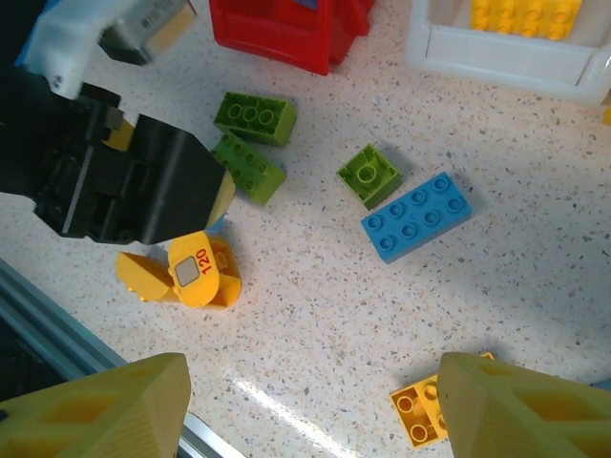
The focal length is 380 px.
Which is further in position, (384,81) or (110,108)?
(384,81)

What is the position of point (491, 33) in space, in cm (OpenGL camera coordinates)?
(11.1, 12.0, -22.3)

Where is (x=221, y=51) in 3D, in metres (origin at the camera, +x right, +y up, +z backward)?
(-0.083, 0.179, -0.365)

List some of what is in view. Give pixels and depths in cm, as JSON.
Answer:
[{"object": "small green brick", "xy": [368, 175], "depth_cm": 26.3}, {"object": "orange-yellow brick", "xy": [420, 415], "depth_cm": 21.5}]

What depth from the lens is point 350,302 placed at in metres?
0.26

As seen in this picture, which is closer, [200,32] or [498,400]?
[498,400]

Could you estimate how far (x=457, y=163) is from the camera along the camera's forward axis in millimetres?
257

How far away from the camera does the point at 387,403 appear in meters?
0.24

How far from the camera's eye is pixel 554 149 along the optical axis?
237 millimetres

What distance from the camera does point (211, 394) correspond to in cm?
28.4

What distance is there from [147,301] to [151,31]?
0.20 m

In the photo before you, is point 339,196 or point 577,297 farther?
point 339,196

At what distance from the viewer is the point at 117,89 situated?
41.0 centimetres

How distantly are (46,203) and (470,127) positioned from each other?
0.844 feet

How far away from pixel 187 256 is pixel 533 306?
234 millimetres

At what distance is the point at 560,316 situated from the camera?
0.707 feet

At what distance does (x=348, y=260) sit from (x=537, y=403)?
0.20 m

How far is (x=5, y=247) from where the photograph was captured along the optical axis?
1.369 ft
